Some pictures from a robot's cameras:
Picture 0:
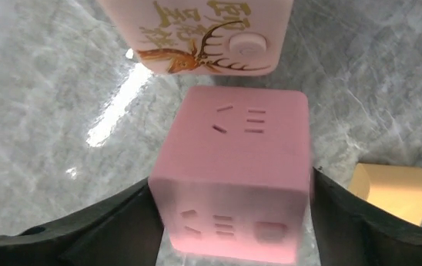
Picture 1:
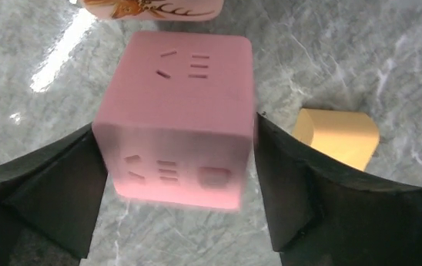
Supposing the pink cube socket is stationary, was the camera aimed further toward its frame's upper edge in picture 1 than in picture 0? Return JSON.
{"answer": "no"}

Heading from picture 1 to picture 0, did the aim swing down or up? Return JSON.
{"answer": "up"}

